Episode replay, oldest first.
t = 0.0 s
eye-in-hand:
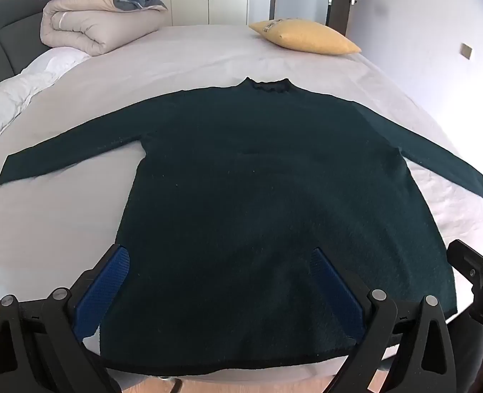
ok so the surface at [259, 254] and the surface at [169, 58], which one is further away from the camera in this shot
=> The surface at [169, 58].
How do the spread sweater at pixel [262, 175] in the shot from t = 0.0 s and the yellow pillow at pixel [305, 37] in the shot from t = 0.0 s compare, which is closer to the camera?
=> The spread sweater.
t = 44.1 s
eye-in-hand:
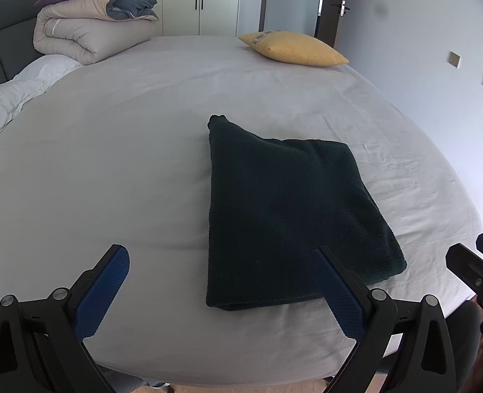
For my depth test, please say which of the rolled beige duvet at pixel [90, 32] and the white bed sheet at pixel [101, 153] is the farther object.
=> The rolled beige duvet.
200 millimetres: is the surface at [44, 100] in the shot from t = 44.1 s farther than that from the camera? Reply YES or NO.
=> YES.
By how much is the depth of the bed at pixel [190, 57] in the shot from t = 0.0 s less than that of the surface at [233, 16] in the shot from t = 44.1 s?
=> 980 millimetres.
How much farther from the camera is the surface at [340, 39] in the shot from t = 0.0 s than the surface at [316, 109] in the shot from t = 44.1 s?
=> 303 millimetres.
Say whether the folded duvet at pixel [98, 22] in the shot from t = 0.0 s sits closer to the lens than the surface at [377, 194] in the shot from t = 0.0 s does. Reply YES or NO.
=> NO.
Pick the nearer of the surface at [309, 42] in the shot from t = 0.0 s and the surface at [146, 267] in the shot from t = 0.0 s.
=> The surface at [146, 267] in the shot from t = 0.0 s.
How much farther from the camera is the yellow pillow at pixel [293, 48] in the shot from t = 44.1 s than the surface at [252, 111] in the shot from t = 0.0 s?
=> 239 millimetres.
